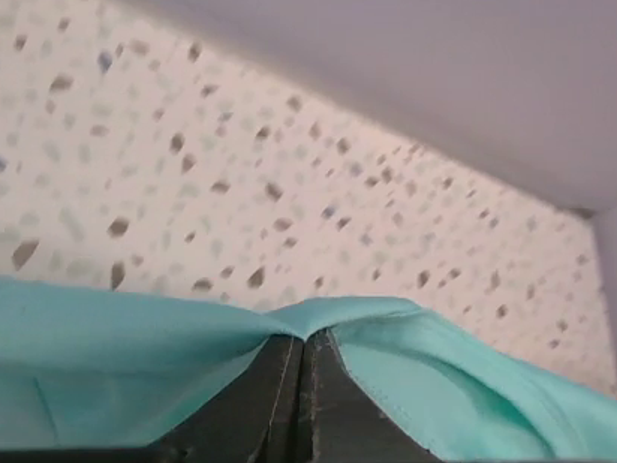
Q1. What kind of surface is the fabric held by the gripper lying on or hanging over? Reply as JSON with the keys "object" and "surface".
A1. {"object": "fabric", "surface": "speckled surface"}

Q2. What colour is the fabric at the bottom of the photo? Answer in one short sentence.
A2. The fabric is teal.

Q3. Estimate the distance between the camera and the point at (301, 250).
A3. 62.4cm

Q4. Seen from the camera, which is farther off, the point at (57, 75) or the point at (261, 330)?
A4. The point at (57, 75)

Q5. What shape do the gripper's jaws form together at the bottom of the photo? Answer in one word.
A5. Triangle

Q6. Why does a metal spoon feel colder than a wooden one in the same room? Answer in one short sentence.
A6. Metal conducts heat away from your hand faster than wood does.

